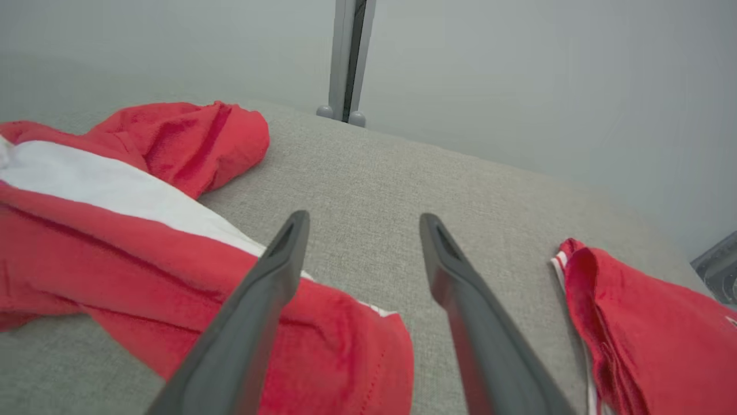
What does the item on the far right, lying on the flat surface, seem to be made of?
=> Fabric
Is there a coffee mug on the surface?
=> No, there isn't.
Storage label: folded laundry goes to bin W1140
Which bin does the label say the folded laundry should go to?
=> W1140
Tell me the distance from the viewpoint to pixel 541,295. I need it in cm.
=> 20.3
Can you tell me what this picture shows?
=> Two gripper fingers reach over a grey surface with a spread-out red and white cloth item on the left and a folded red one on the right.
